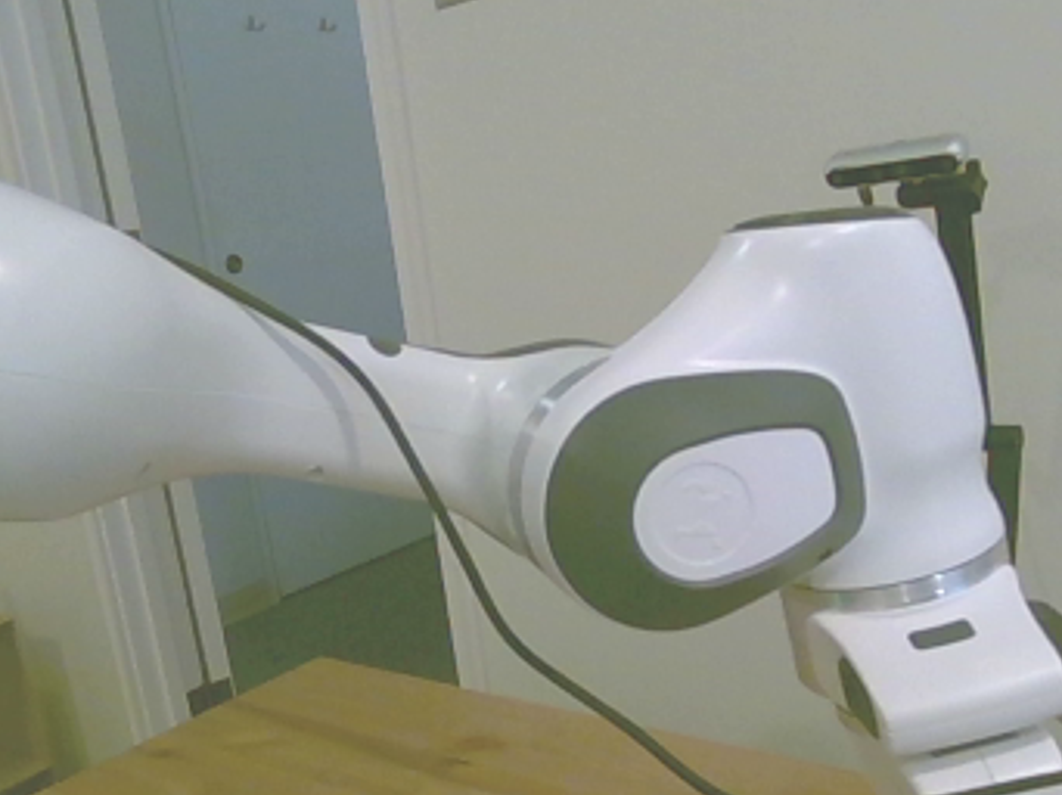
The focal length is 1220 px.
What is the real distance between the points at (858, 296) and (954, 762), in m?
0.157
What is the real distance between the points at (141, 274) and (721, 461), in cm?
19.3
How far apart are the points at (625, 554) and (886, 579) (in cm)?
10.2
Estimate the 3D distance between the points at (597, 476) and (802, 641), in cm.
12.7
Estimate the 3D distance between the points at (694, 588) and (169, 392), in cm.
18.3
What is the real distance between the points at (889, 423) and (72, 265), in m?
0.267
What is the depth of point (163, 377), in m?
0.394
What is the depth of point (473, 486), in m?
0.507
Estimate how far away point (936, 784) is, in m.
0.399
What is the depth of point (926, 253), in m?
0.418
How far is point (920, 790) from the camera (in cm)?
40.1
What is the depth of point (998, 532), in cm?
44.0
